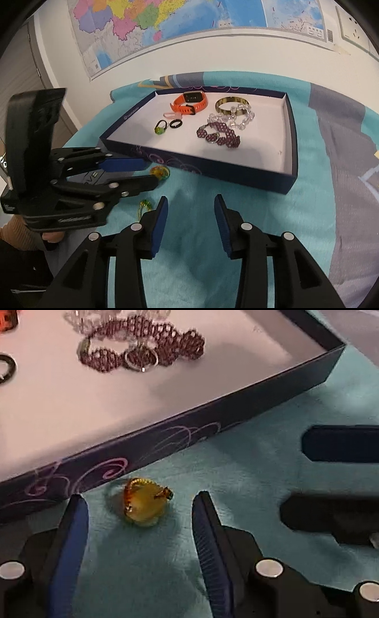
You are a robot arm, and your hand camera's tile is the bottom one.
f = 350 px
The camera sees the dark blue tray seen at (182, 440) at a depth of 15.0 cm.
Straight-line distance, the teal blanket seen at (335, 400) to the dark blue tray seen at (182, 440): 11.3 cm.
From the viewpoint of this photo, the surface at (69, 335) is 18.5 cm away.
